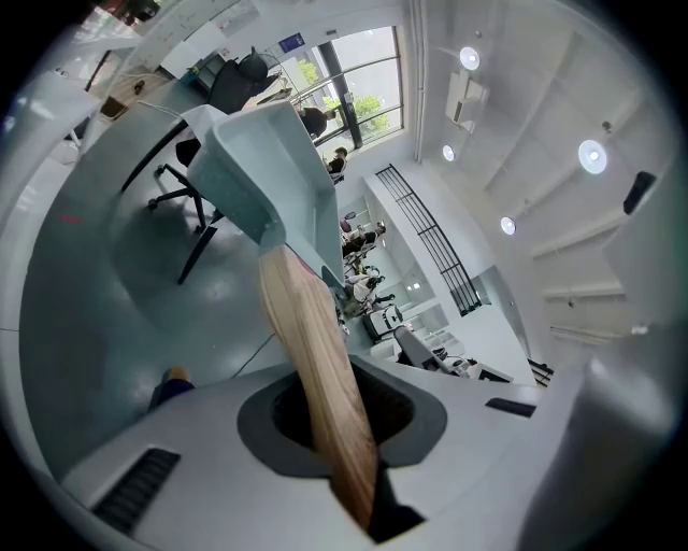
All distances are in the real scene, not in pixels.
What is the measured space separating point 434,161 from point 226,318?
7314mm

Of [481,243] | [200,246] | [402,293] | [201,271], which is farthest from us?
[402,293]

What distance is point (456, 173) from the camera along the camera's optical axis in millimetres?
4344

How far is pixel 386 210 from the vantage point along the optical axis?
5264mm

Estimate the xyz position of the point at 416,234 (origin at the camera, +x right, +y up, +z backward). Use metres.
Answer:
(2.495, 1.360, -4.906)

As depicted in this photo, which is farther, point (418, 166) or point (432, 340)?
point (418, 166)

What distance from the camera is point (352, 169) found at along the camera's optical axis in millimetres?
5042

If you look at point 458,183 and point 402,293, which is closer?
point 458,183

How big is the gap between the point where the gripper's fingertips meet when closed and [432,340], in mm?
3886

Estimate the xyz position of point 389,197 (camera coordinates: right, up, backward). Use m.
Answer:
(1.756, 2.765, -5.264)

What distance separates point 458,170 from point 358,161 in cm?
346.9

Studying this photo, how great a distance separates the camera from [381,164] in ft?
17.12

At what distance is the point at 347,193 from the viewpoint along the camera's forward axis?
609.7cm

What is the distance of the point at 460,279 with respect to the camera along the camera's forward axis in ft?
14.85

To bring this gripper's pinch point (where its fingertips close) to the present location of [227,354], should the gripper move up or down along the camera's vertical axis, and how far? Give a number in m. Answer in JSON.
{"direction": "down", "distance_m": 0.417}

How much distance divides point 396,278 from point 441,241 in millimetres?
3123

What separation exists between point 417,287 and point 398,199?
342.6cm

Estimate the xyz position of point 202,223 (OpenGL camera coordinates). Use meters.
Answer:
(-0.987, 0.378, -0.933)

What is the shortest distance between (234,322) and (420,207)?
234.77 inches

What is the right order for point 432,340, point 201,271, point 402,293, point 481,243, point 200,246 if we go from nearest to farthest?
1. point 200,246
2. point 201,271
3. point 432,340
4. point 481,243
5. point 402,293

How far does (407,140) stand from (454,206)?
9.294 ft

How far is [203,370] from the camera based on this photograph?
24.43 inches

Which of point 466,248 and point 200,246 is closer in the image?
point 200,246

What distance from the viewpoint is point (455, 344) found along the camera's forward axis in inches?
102.57

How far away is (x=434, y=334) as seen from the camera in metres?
3.30

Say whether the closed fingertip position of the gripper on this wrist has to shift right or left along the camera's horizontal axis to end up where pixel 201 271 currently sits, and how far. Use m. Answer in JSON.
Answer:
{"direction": "left", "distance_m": 0.921}

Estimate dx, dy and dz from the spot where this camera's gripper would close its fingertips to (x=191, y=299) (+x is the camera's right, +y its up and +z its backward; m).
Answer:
(-0.873, -0.087, -0.640)
